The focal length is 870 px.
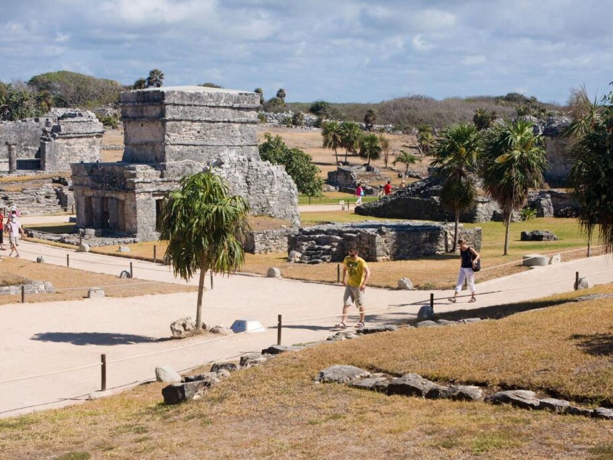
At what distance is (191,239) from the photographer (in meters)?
18.8

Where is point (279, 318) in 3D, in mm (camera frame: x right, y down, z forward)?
(-529, 1740, 16988)

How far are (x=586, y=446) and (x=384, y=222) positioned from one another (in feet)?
85.9

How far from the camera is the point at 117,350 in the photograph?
17.3m

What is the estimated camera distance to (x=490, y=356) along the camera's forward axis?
1240cm

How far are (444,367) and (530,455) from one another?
133 inches

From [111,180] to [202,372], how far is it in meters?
26.5

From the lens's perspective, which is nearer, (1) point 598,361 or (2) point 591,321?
(1) point 598,361

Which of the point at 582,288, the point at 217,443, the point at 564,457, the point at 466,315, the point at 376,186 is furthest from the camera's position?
the point at 376,186

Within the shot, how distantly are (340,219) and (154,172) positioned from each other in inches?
415

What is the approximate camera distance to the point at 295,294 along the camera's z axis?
24049 millimetres

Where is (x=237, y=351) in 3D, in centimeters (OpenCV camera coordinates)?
(-135, 238, 1702)

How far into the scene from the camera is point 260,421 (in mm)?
11223

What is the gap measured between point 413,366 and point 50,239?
28733 mm

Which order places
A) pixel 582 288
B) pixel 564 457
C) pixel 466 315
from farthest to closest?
pixel 582 288, pixel 466 315, pixel 564 457

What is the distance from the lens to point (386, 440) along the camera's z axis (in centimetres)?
983

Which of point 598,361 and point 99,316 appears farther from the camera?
point 99,316

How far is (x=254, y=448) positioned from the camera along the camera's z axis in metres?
10.1

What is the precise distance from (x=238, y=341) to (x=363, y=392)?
252 inches

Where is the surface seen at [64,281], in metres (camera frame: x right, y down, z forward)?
(-7.07, 1.51, 25.39)

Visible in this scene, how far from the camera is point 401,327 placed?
16457 mm

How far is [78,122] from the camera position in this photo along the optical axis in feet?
204

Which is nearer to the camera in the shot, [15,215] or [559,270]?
[559,270]
